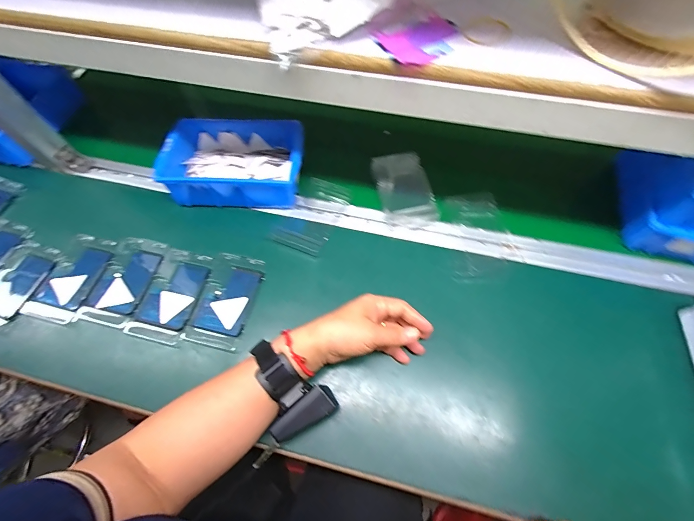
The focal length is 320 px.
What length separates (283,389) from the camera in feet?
1.089

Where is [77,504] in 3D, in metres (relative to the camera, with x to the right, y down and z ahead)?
(-0.194, 0.176, 0.233)

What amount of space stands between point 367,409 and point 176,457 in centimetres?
19.6

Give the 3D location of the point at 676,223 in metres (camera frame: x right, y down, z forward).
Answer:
(0.399, -0.044, 0.392)

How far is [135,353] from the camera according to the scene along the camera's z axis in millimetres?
402

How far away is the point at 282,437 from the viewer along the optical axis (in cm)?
33.0

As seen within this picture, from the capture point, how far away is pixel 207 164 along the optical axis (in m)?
0.504

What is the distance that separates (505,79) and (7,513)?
49.1 cm

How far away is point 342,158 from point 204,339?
54.3cm

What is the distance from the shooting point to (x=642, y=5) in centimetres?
29.2

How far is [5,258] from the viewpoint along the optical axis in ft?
1.491

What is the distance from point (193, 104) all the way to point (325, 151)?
28.4 centimetres

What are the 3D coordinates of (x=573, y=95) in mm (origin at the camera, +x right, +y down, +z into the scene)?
(202, -147, 288)

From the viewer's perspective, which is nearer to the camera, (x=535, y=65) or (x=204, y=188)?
(x=535, y=65)

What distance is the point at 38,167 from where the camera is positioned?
0.534 meters

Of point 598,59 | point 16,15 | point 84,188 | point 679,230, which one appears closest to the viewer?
point 598,59

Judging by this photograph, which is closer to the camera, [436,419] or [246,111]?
[436,419]

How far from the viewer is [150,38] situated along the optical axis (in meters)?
0.325

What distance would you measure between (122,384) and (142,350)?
46 mm

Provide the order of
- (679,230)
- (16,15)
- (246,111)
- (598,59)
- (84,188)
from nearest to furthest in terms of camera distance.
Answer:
(598,59), (16,15), (679,230), (84,188), (246,111)

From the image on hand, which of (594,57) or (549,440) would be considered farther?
(549,440)

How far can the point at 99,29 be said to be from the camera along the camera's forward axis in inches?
13.02

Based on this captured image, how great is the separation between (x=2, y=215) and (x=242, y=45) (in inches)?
18.81
